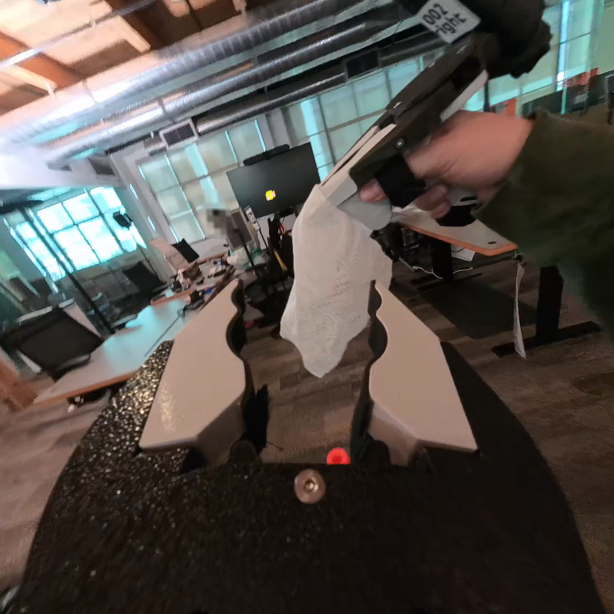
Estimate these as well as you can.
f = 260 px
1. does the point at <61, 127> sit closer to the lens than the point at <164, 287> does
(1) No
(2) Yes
(1) No
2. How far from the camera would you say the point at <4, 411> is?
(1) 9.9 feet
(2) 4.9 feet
(1) 9.9 feet
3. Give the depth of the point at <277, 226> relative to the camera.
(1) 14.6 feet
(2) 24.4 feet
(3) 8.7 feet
(3) 8.7 feet
